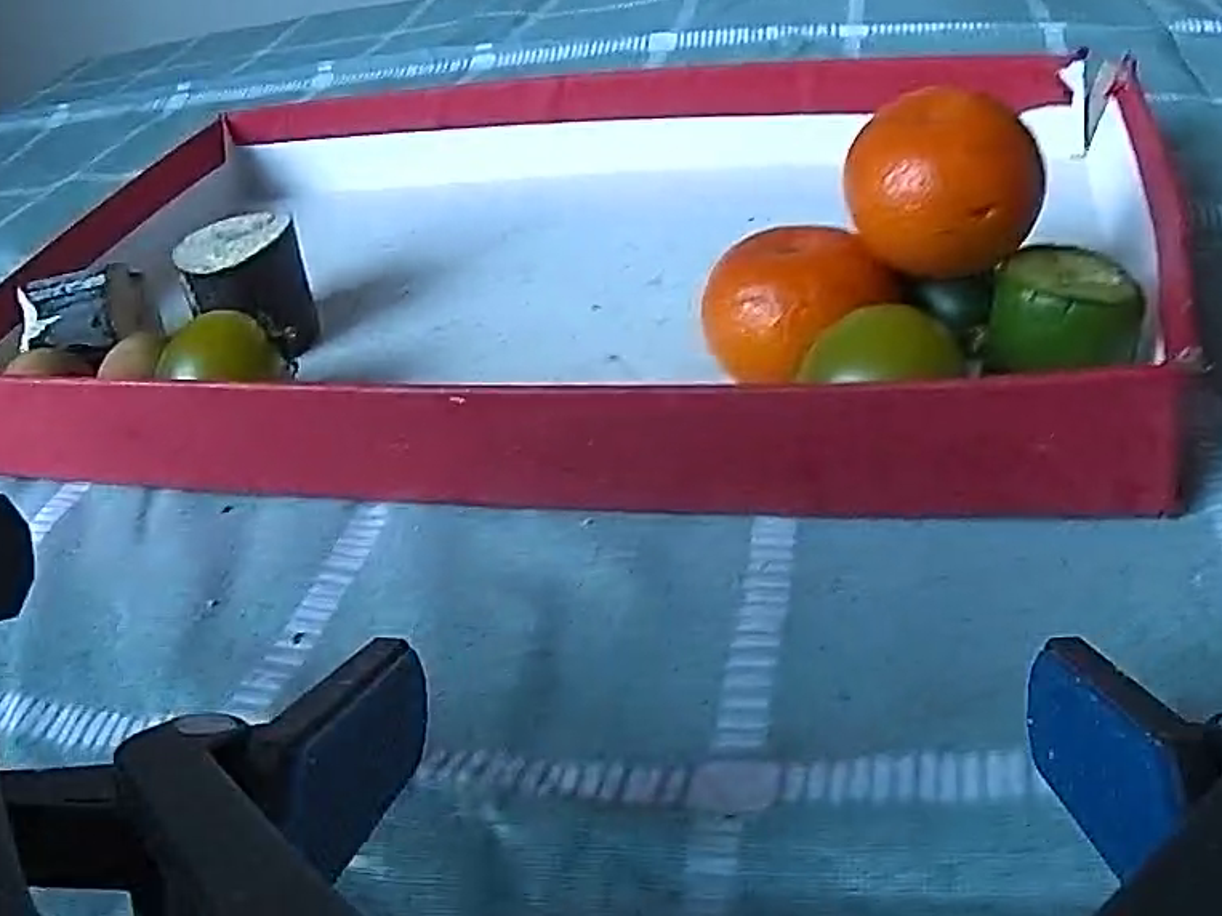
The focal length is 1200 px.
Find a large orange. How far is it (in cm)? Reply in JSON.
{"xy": [942, 183], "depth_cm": 24.7}
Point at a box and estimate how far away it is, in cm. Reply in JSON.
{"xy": [514, 249], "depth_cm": 36.4}
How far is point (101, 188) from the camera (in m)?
0.492
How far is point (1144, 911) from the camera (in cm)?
6.5
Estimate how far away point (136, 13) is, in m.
0.891
